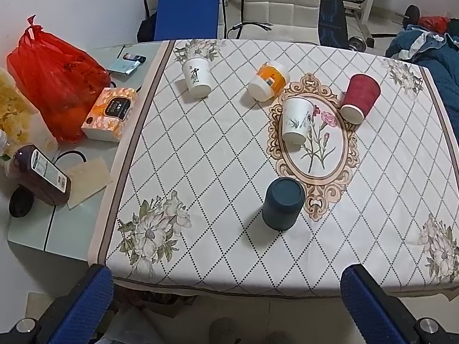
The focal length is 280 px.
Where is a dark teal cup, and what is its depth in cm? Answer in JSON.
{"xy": [283, 204], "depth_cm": 44.1}
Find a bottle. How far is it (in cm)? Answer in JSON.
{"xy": [41, 173], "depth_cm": 48.1}
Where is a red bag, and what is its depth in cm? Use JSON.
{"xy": [55, 75], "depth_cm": 55.0}
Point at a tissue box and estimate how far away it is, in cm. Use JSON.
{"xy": [110, 114], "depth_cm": 61.6}
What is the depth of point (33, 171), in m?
0.454
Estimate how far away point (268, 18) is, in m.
1.270
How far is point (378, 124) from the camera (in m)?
0.627
